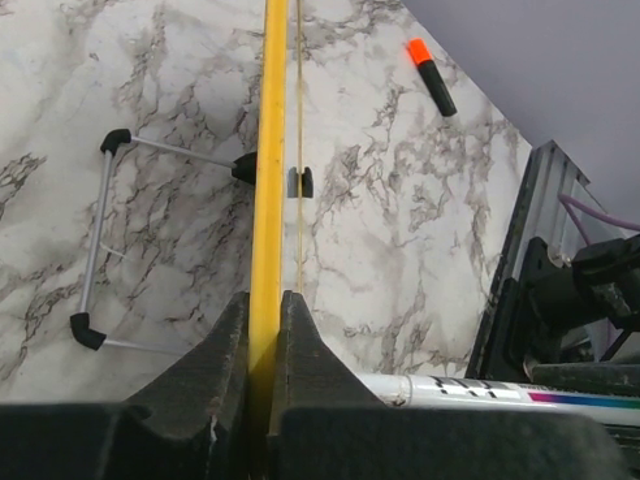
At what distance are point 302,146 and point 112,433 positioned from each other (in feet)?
1.627

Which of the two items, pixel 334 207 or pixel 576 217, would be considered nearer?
pixel 334 207

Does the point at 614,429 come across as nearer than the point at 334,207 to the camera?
Yes

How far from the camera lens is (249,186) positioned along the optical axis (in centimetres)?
46.1

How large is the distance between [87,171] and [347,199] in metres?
0.238

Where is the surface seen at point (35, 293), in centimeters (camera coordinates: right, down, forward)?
(-16.8, 3.1, 32.4)

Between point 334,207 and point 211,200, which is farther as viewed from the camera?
point 334,207

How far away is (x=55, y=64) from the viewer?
1.295 ft

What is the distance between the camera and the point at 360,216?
528mm

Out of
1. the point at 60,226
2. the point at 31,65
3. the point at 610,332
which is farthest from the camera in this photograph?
the point at 610,332

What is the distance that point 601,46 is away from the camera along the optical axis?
2.395ft

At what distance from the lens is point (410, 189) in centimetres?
59.4

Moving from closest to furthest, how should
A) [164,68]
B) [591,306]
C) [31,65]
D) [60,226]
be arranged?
[60,226] → [31,65] → [164,68] → [591,306]

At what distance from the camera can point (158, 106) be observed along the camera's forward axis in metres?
0.437

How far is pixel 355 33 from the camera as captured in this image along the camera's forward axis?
25.93 inches

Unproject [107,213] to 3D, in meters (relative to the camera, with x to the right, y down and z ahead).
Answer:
(-0.143, -0.018, 0.372)

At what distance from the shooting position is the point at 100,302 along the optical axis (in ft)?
1.136

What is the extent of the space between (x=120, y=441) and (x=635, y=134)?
88.5 centimetres

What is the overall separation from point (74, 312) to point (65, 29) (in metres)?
0.222

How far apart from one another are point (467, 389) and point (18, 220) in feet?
0.956

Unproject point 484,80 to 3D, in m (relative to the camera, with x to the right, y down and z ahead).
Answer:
(0.237, -0.231, 0.820)

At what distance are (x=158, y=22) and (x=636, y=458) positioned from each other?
0.460 meters

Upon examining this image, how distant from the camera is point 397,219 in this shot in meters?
0.559
